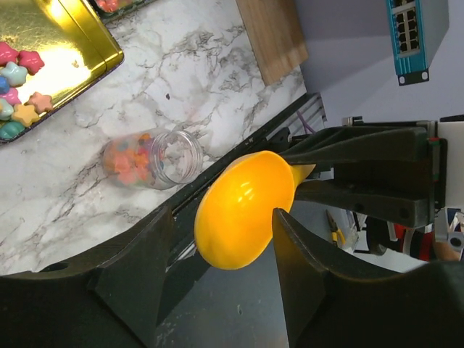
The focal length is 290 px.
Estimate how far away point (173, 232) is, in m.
0.458
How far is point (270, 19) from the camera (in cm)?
64.5
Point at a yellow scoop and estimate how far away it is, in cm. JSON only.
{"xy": [258, 183], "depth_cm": 21.7}
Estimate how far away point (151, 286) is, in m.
0.110
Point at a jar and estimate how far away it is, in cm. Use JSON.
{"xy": [158, 159], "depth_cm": 29.4}
